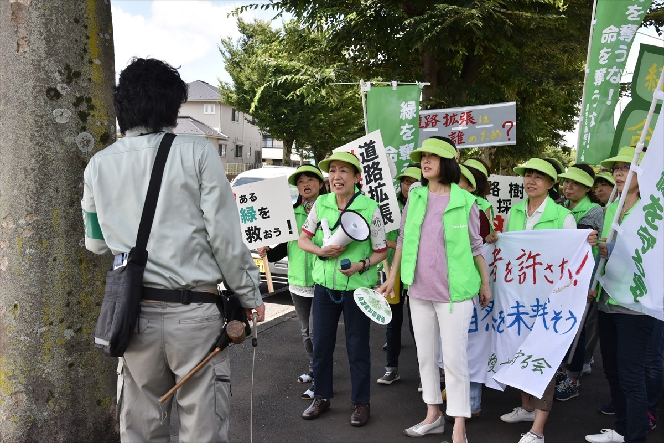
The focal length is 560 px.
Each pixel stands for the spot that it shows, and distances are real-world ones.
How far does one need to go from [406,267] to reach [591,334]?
104 inches

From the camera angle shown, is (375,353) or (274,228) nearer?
(274,228)

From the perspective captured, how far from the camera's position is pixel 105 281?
3.18 meters

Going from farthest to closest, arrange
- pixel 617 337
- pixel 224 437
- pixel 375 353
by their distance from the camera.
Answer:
pixel 375 353 > pixel 617 337 > pixel 224 437

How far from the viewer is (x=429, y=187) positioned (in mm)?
4094

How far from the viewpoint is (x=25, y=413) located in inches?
115

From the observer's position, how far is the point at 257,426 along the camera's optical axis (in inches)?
171

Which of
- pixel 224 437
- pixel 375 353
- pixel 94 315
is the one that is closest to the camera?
pixel 224 437

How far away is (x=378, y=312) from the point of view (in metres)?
4.03

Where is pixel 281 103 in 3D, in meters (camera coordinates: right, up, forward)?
(-2.52, 5.92, 28.22)

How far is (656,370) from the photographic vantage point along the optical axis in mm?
4055

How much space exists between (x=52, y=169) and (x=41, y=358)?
99cm

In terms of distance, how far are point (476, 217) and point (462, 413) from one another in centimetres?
138

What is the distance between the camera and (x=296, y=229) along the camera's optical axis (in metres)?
5.09

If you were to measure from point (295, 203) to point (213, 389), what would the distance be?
3044 millimetres

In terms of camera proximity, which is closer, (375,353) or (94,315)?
(94,315)

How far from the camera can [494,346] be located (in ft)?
14.5

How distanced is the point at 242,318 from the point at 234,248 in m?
0.37

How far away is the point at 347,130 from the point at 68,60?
27.1 meters

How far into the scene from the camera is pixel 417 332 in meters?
4.09

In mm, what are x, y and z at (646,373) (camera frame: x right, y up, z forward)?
(2286, -1104, 4070)

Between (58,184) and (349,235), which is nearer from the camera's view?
(58,184)

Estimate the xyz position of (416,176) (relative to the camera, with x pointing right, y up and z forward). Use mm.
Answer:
(822, 434, 5457)
